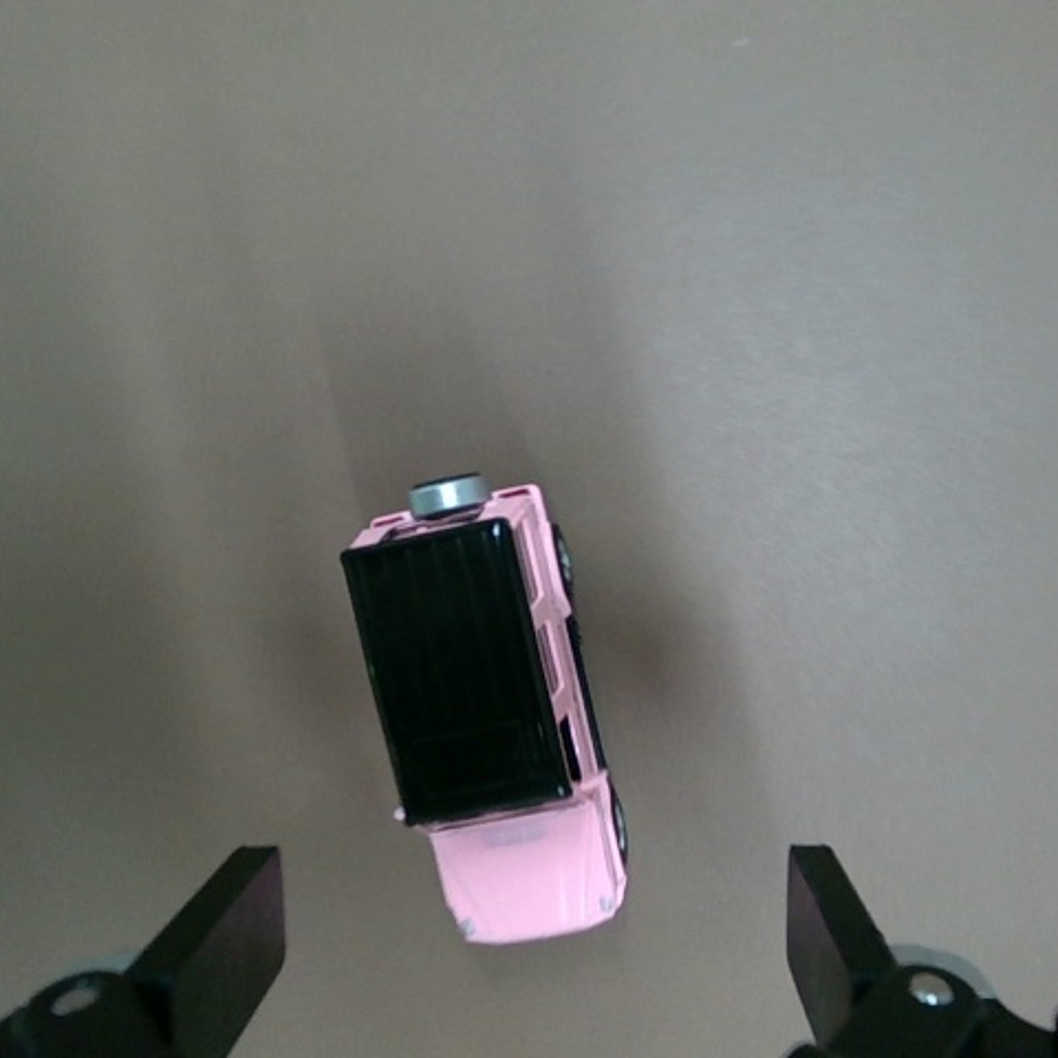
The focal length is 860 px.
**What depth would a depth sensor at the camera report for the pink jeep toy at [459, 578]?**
Approx. 0.206 meters.

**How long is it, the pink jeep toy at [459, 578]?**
Approx. 0.127 meters.

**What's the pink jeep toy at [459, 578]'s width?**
Approx. 0.055 meters.

